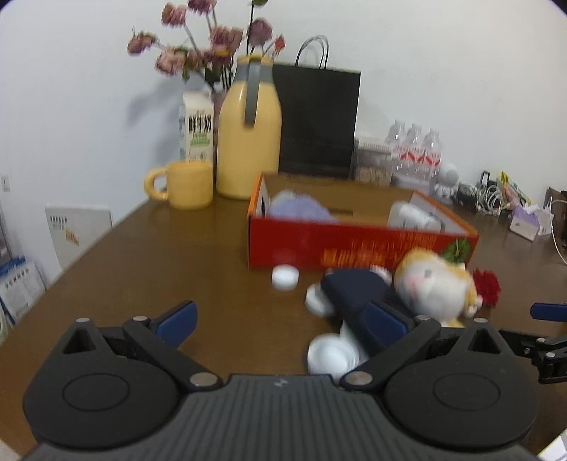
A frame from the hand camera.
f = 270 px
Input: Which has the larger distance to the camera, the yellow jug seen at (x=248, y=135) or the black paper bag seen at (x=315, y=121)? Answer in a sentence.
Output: The farther one is the black paper bag.
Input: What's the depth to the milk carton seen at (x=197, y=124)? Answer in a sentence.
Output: Its depth is about 570 millimeters.
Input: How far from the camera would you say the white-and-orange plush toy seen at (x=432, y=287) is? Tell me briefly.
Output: Close to 188 millimeters.
